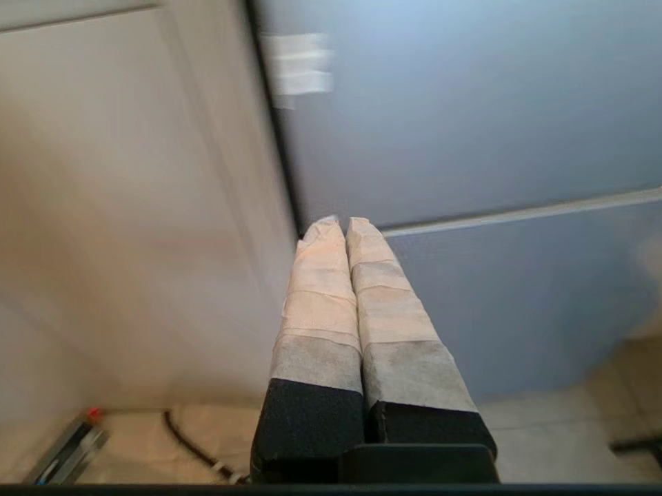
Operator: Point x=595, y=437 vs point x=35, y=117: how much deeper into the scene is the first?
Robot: ~69.8cm
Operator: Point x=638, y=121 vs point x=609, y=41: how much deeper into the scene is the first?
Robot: ~8.1cm
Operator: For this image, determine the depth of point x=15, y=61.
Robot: ~42.9cm
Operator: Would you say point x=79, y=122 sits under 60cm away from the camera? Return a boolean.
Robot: true
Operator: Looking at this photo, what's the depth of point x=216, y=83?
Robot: ~47.6cm
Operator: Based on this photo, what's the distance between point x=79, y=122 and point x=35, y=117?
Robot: ~4.6cm
